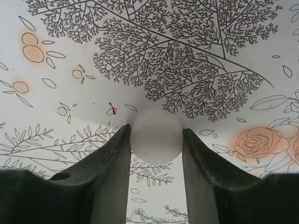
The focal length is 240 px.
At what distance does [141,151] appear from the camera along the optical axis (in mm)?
142

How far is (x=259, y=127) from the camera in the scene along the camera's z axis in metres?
0.146

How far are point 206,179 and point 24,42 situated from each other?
4.45 inches

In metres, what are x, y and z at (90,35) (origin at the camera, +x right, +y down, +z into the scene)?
(-0.030, -0.039, 0.122)

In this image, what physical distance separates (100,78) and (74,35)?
26mm

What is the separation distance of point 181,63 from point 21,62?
3.41 inches

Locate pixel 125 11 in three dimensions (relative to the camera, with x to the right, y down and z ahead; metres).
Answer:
(-0.011, -0.048, 0.114)

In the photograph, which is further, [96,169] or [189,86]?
[189,86]

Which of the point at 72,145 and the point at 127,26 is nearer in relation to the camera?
the point at 127,26

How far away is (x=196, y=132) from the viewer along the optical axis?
151mm

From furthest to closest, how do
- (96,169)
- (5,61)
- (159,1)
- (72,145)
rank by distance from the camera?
(72,145) → (5,61) → (159,1) → (96,169)

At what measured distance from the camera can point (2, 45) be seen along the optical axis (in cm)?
12.8

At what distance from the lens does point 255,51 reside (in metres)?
0.120

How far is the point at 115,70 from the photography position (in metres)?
0.132

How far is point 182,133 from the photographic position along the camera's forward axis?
14.0 centimetres

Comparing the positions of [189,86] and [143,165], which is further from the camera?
[143,165]

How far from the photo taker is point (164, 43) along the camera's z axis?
0.398 feet

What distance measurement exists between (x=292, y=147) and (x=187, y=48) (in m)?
0.097

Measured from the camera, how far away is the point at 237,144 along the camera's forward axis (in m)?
0.154

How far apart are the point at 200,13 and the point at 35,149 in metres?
0.137

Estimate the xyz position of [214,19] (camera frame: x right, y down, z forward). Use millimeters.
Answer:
(31, -45, 113)

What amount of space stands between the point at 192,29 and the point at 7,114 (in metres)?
0.123

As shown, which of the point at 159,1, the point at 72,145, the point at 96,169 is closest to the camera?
the point at 96,169
